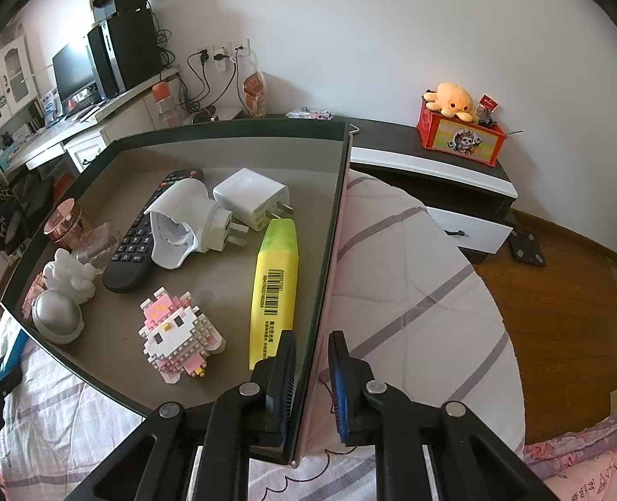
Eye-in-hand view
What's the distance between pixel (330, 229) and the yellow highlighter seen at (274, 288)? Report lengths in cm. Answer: 5.0 cm
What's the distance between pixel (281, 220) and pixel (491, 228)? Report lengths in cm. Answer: 100.8 cm
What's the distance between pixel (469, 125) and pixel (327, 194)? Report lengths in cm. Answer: 87.1 cm
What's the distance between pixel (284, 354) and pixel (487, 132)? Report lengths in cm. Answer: 105.1 cm
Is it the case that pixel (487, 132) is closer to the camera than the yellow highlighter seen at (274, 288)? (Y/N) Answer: N
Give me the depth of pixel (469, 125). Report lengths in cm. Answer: 74.2 cm
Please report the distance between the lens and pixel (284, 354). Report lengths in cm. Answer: 8.9 cm
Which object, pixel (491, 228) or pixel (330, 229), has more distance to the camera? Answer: Pixel (491, 228)
